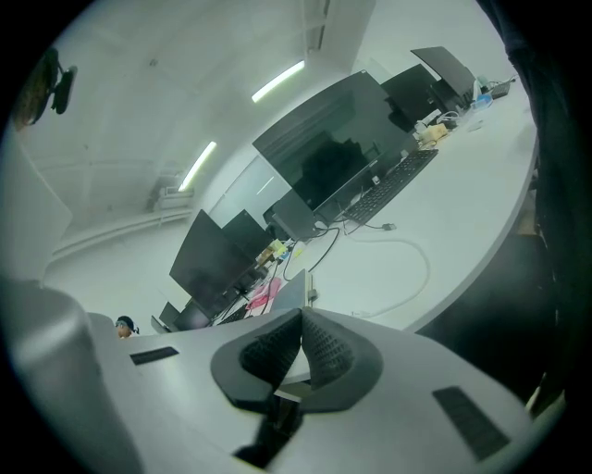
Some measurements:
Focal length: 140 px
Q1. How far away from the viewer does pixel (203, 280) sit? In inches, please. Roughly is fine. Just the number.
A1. 29

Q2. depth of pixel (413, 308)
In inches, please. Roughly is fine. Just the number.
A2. 5

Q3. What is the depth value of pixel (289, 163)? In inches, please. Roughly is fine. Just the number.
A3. 20

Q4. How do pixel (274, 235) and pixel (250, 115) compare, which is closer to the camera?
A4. pixel (274, 235)

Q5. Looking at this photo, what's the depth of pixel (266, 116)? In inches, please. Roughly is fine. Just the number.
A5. 111

